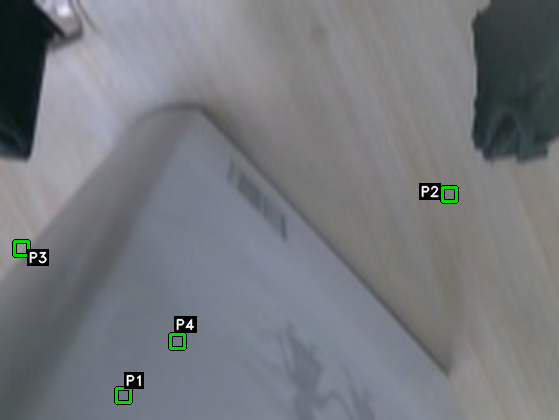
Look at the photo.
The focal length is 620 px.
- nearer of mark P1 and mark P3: Mark P1.
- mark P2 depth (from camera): 221 mm.
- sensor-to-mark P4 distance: 111 mm.
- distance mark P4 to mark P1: 19 mm.
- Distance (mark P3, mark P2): 156 mm.
